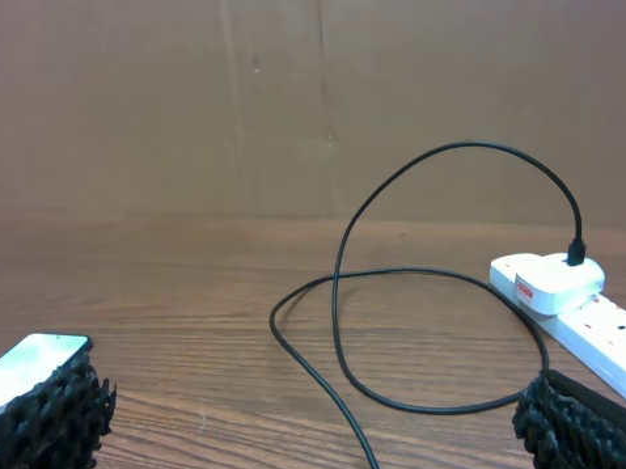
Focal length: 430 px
Input: What's the left-right separation from the fingertips to the phone? A rough figure will do. Reply in plain English.
Output: 27 cm to the left, approximately.
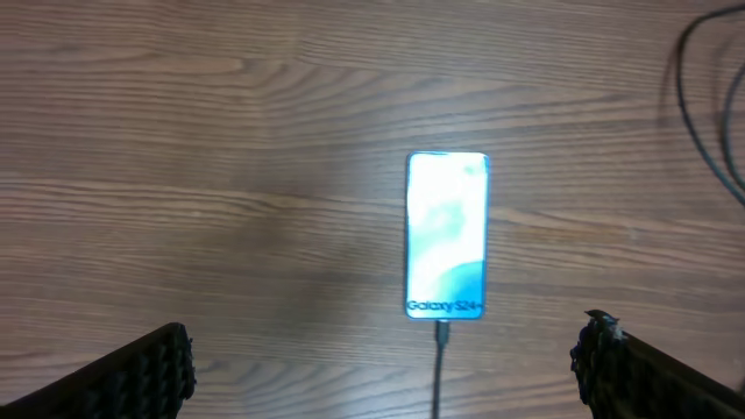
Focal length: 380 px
Input: What's the left-right separation from the fingertips to the phone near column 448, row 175? A rough figure will do. Reply in plain English.
Output: 7 cm to the right, approximately.
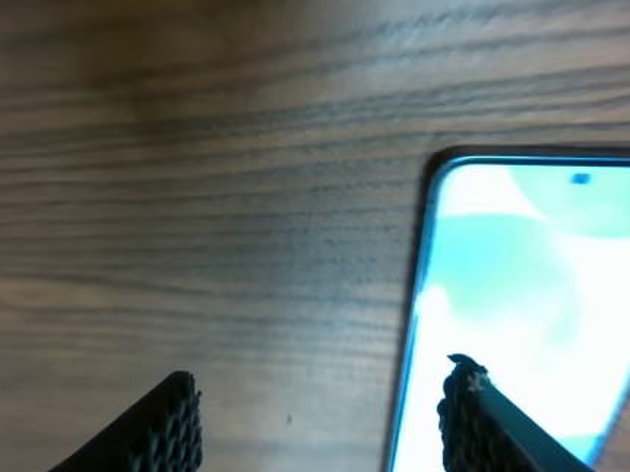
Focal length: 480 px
Input: What's the left-right separation from the fingertips to the phone? A rough figure will do. Reply in plain English.
Output: 7 cm to the right, approximately.
